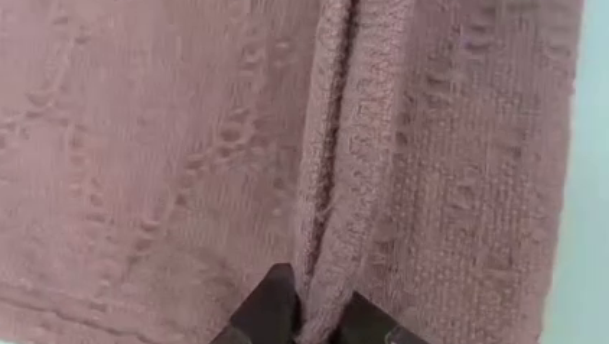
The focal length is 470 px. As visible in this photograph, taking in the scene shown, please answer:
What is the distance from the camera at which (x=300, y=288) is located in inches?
3.55

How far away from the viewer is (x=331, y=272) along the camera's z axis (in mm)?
86

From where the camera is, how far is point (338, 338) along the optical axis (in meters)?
0.07

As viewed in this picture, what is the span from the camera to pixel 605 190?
6.18 inches

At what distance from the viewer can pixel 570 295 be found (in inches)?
6.00

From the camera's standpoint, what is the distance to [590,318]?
15.1cm

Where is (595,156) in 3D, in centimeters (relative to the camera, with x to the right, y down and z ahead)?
(9.2, -0.4, 15.8)

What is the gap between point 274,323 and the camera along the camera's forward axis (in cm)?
7.4

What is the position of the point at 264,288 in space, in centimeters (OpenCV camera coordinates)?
(-0.8, 2.3, 9.1)

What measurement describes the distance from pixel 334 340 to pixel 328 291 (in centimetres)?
1.3

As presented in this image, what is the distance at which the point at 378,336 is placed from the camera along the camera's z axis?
0.232ft

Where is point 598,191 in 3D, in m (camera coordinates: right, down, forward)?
(0.092, 0.007, 0.157)

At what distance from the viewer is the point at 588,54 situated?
0.16 m
